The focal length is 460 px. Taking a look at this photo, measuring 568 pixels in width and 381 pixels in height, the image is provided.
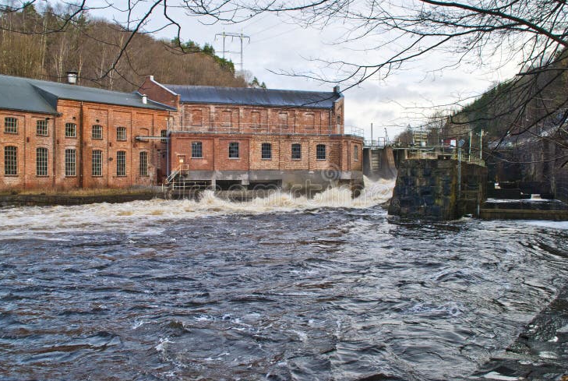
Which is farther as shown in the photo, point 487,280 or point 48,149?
point 48,149

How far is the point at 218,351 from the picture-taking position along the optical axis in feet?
17.9

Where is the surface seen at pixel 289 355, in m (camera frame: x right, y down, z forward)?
(0.06, 1.89, 5.32)

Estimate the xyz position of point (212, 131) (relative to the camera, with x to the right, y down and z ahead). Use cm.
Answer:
(-608, -503, 3912)

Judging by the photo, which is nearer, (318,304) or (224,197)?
(318,304)

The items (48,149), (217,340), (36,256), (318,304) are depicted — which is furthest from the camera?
(48,149)

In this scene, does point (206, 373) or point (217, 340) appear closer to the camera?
point (206, 373)

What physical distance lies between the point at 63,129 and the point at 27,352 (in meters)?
28.6

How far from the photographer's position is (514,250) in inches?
484

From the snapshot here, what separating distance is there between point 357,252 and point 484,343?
22.4 feet

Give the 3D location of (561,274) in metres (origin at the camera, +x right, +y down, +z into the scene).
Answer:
(5.45, 1.65, 9.13)

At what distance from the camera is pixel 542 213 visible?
18575 mm

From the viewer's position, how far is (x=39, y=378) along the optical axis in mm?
4752

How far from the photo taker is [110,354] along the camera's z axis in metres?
5.35

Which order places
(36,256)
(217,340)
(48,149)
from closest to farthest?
(217,340)
(36,256)
(48,149)

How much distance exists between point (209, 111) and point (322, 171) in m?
11.1

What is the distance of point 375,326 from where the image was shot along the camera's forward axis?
20.6 ft

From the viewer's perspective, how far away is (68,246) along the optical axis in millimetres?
13186

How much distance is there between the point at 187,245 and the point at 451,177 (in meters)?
11.6

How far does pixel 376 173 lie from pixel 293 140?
1201 cm

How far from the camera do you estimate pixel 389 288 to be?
27.2ft

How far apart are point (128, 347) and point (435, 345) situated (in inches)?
144

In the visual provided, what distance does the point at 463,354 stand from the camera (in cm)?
522
